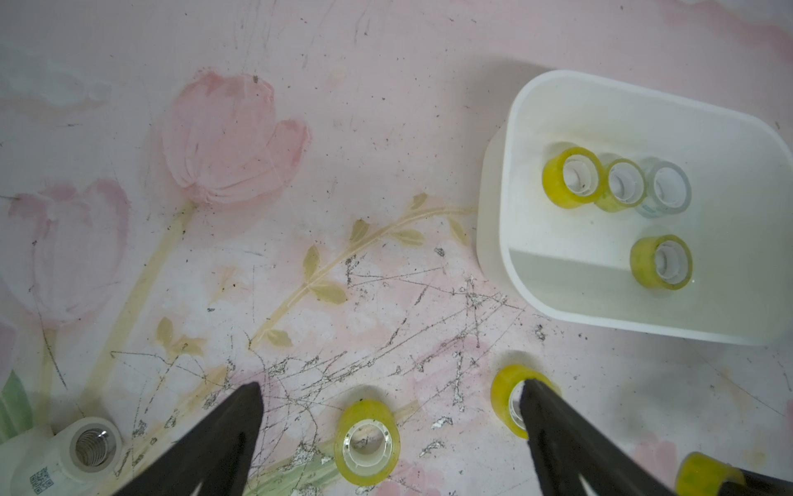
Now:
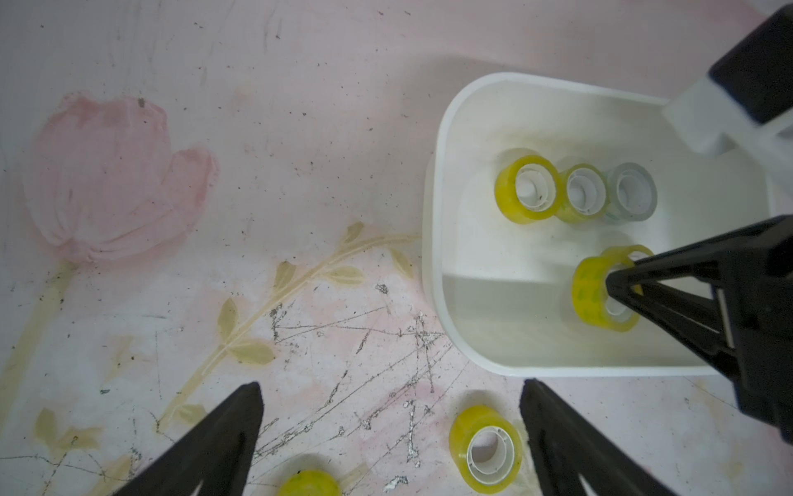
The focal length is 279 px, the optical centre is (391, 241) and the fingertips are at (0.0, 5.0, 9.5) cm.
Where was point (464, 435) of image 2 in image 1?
[505, 387]
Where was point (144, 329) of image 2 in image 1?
[245, 262]
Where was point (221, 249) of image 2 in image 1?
[310, 203]
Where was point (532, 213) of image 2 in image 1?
[577, 198]
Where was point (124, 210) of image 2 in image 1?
[236, 164]
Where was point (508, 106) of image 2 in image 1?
[563, 101]
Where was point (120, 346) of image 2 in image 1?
[225, 274]
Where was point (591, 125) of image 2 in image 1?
[636, 123]
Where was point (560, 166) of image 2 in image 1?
[602, 159]
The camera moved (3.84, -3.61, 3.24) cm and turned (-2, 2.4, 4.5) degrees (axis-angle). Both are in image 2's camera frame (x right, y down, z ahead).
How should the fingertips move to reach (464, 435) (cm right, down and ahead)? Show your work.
In image 1: (505, 387)
Lens distortion: small
Corrected for the turn = (505, 387) rotated by (2, -2.4, -4.5) degrees = (500, 364)
Shift in y = 364 - 435 = -71 px
Pixels from centre = 364 - 241 = 123 px
Depth = (focal length * move down - pixels from centre * move ahead) / shift = (279 * (-3.61) - 123 * 3.24) / (-71) = (-1007.19 - 398.52) / (-71) = -1405.71 / (-71) = 19.8 cm
Right of the camera ~ 5.2 cm
Down from the camera ~ 12.8 cm
Offset = (right, down, depth) - fingertips = (5.2, 12.8, 19.8) - (0.0, 5.0, 9.5) = (5.2, 7.8, 10.3) cm
Between the fingers? no
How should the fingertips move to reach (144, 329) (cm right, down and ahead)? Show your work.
In image 1: (245, 262)
Lens distortion: small
Corrected for the turn = (245, 262) rotated by (2, -2.4, -4.5) degrees = (232, 265)
Shift in x = 232 - 144 = 88 px
Pixels from centre = 232 - 391 = -159 px
Depth = (focal length * move right - pixels from centre * move ahead) / shift = (279 * 3.84 - (-159) * 3.24) / 88 = (1071.36 - (-515.16)) / 88 = 1586.52 / 88 = 18.0 cm
Right of the camera ~ -16.0 cm
Down from the camera ~ 5.3 cm
Offset = (right, down, depth) - fingertips = (-16.0, 5.3, 18.0) - (0.0, 5.0, 9.5) = (-16.0, 0.3, 8.5) cm
Between the fingers? no
